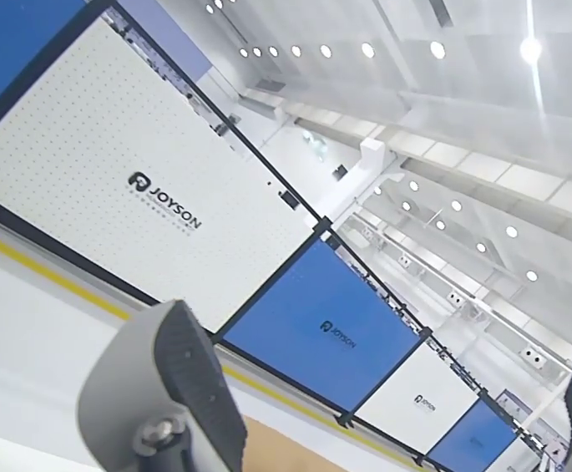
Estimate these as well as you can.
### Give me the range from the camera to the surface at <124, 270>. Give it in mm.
Approx. 2415 mm.

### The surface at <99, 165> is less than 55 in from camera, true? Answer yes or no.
No.

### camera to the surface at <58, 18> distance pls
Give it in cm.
Approx. 204.9 cm.

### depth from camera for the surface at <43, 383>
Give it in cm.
Approx. 155.2 cm.

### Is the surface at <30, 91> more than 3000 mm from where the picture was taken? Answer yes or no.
No.

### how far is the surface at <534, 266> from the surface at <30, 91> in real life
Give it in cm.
Approx. 672.8 cm.

